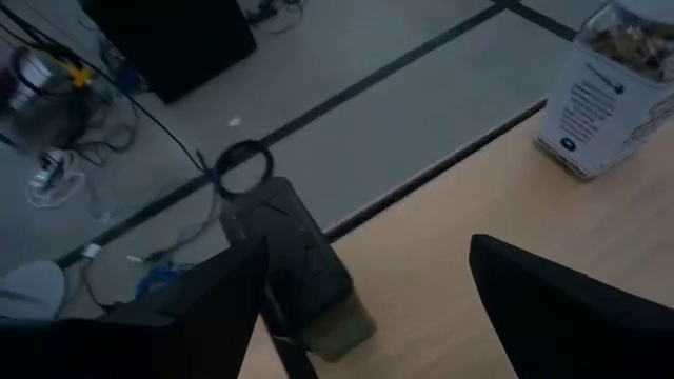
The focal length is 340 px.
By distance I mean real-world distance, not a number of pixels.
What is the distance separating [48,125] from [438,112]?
2.092m

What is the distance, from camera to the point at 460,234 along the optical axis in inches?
7.52

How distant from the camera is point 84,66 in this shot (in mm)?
1747

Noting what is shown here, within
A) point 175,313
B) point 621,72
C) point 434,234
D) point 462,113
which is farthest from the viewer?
point 462,113

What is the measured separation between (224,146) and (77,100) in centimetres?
105.5

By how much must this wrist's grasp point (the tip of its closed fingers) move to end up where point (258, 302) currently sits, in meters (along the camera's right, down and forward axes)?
(-0.033, 0.012, -0.013)

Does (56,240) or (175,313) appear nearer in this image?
(175,313)

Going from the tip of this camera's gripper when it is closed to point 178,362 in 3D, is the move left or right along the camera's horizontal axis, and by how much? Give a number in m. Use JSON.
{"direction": "left", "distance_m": 0.038}

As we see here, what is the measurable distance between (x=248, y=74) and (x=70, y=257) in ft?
3.876

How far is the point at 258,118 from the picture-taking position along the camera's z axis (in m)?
1.626

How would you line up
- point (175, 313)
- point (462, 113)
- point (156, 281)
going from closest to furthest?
1. point (175, 313)
2. point (156, 281)
3. point (462, 113)

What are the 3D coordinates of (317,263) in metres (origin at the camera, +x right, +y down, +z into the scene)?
(-0.007, 0.023, 0.109)

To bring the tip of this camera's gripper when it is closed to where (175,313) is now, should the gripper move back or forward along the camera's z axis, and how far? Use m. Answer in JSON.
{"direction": "back", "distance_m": 0.049}

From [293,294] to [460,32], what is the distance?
6.130 feet

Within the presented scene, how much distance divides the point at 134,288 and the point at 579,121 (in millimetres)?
1473

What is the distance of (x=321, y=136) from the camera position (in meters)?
1.494

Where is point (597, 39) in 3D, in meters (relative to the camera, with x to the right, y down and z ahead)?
(0.109, -0.065, 0.143)

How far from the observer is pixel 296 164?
4.709 ft

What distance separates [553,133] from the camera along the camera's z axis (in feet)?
0.629

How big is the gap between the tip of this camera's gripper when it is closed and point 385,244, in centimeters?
8.9

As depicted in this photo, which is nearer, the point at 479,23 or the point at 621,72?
the point at 621,72

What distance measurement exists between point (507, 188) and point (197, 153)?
1593 mm

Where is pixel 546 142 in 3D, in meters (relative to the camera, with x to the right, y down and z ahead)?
(0.123, -0.030, 0.202)

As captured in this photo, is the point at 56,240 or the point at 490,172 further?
the point at 56,240

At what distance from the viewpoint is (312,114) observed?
1.575 metres

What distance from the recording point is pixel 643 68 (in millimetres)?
133

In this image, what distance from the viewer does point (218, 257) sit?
0.285 ft
